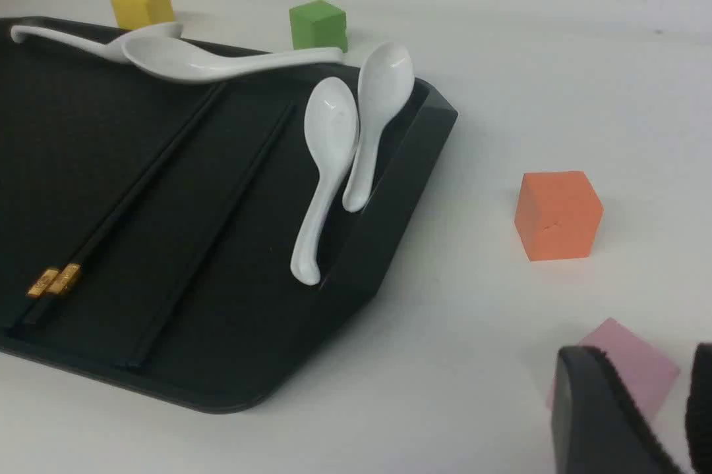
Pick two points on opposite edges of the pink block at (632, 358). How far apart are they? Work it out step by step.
True size: about 3.6 cm
Endpoints: (601, 323), (667, 397)
Size in the image = sqrt((667 - 601)^2 + (397 - 323)^2) = 99 px
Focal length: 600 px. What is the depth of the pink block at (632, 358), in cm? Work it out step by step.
Depth = focal length * true size / size in the image = 600 * 3.6 / 99 = 21.8 cm
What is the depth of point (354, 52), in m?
0.512
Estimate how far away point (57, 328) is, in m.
0.268
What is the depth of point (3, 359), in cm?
26.9
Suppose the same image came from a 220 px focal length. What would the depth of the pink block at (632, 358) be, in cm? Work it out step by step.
Depth = focal length * true size / size in the image = 220 * 3.6 / 99 = 8.0 cm
